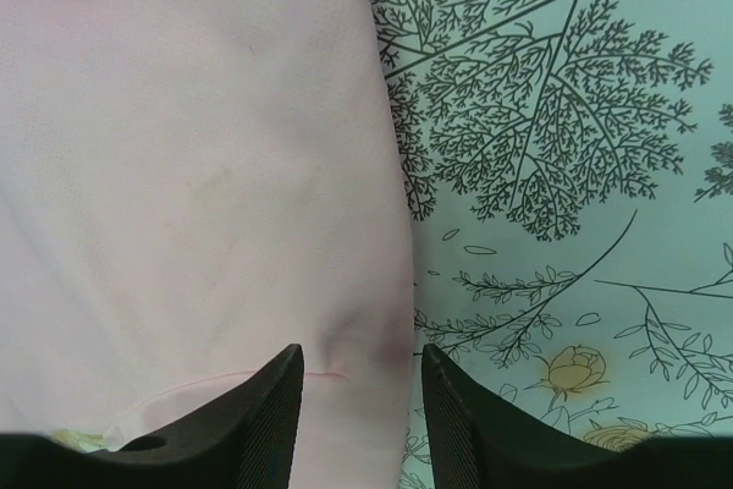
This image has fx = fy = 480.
### Is the separation between the pink fabric at 189,210 and the tool tip below 100 mm? (Y/N)
Y

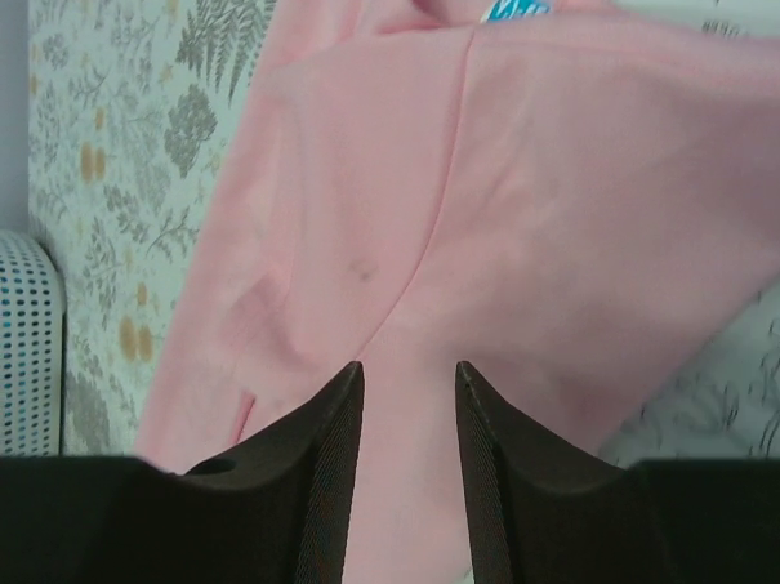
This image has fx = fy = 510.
### Is the separation between the pink cloth at 548,199 and the tool tip below 120 mm? (Y/N)
Y

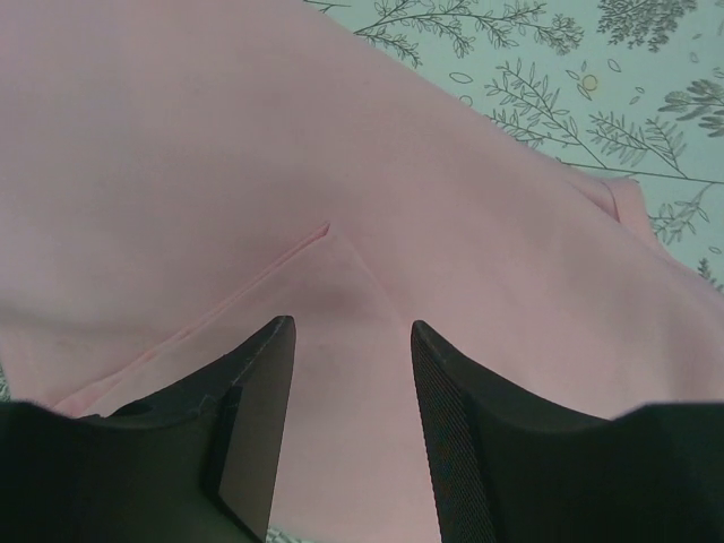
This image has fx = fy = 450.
### Is the separation between the pink cloth at 189,141 and the tool tip below 70 mm? (Y/N)
N

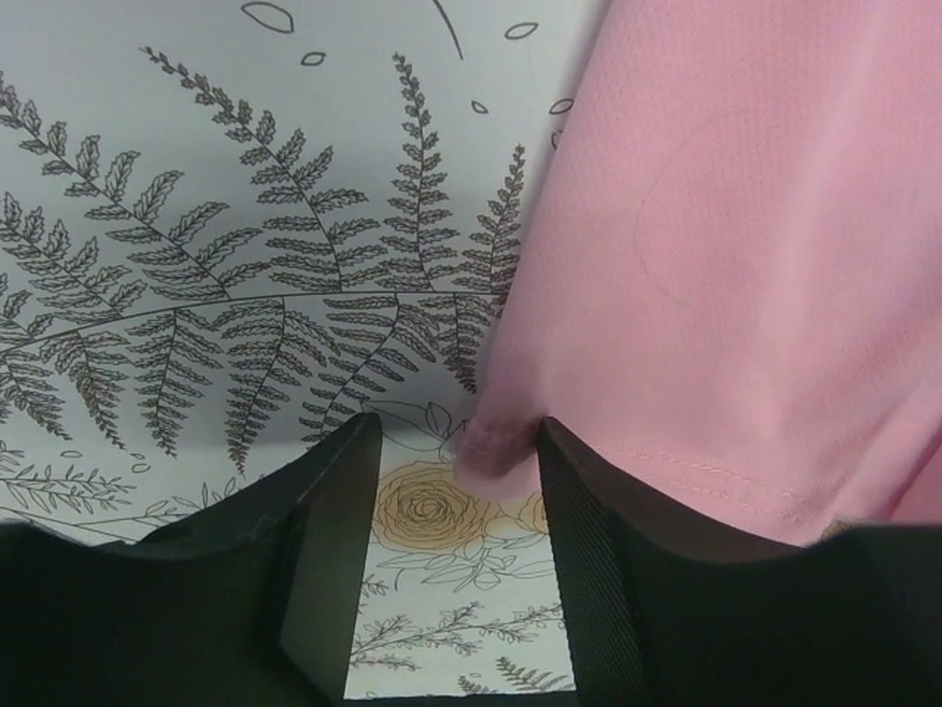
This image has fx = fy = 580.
### Is the separation between the pink fabric at 724,312 and the tool tip below 30 mm? (Y/N)
N

